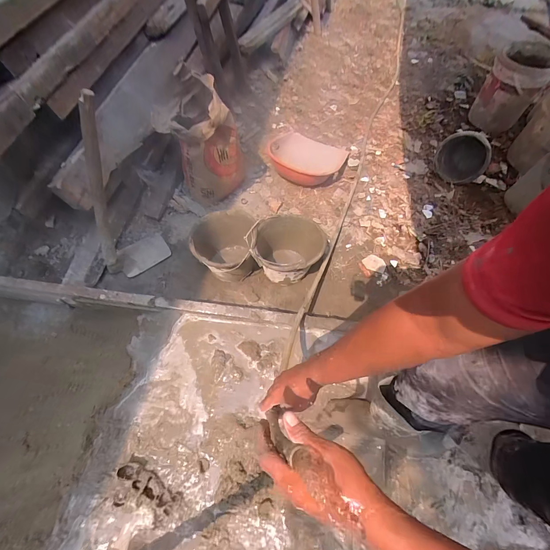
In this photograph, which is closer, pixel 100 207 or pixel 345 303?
pixel 100 207

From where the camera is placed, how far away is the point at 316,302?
1264 millimetres

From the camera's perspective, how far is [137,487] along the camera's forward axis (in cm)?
86.7

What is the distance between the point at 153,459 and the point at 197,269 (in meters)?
0.751

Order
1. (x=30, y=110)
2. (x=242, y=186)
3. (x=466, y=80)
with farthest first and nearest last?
(x=466, y=80) → (x=242, y=186) → (x=30, y=110)

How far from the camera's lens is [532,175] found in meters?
1.378

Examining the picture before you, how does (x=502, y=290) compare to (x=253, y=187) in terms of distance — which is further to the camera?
(x=253, y=187)

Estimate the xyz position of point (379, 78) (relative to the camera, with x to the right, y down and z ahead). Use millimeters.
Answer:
(752, -1417, 2095)

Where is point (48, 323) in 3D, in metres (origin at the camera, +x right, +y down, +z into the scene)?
(-0.963, 0.206, 1.237)

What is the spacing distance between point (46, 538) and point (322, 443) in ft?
3.220

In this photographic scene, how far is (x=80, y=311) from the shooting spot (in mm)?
1274

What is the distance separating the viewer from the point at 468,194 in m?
1.571

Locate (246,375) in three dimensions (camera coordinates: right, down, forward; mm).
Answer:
(-100, 352, 1014)

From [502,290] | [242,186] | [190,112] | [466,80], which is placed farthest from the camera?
[466,80]

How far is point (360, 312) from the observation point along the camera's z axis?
4.143 feet

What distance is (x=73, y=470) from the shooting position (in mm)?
874

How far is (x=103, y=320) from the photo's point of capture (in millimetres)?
1293

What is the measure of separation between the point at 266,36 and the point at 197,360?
207.2 centimetres

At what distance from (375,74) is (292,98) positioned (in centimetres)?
74.7

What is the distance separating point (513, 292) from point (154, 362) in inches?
41.89

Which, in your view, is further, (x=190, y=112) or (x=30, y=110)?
(x=190, y=112)

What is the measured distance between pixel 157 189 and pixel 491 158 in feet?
6.141

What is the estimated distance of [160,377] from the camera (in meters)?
1.028
